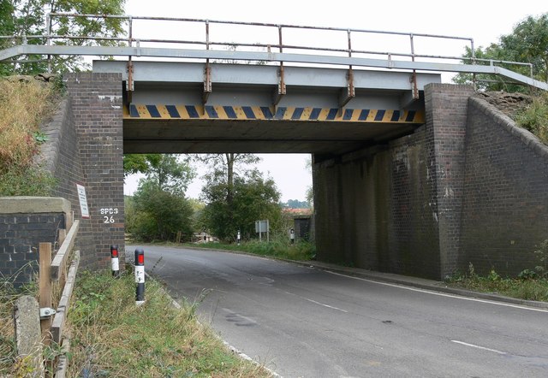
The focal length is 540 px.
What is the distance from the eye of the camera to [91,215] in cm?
1347

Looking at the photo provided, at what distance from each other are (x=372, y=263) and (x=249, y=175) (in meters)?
23.7

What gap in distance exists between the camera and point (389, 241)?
1820 cm

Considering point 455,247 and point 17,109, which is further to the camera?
point 455,247

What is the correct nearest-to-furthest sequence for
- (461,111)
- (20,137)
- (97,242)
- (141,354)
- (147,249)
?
(141,354), (20,137), (97,242), (461,111), (147,249)

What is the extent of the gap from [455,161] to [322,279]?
5698 mm

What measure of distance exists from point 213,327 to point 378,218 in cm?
1047

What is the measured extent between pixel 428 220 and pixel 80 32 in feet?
67.2

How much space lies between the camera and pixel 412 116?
16.9m

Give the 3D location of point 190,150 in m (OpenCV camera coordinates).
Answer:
(-3.19, -1.49, 20.59)

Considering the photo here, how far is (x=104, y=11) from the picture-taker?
88.2 feet

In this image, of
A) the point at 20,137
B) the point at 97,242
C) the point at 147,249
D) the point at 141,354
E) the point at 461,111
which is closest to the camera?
the point at 141,354

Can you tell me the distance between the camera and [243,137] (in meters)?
18.5

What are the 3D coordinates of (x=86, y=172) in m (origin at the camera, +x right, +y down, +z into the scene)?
(-4.76, -0.43, 13.72)

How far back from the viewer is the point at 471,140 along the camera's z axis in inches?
627

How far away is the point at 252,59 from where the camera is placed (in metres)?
14.3

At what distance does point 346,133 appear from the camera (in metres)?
18.5

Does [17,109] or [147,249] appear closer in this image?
[17,109]

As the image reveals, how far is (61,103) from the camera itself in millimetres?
13375

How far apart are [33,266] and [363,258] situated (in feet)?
47.0

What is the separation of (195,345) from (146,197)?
4337 cm

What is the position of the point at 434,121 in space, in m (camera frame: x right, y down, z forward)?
(4.78, -2.03, 16.03)

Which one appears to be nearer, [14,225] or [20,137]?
[14,225]
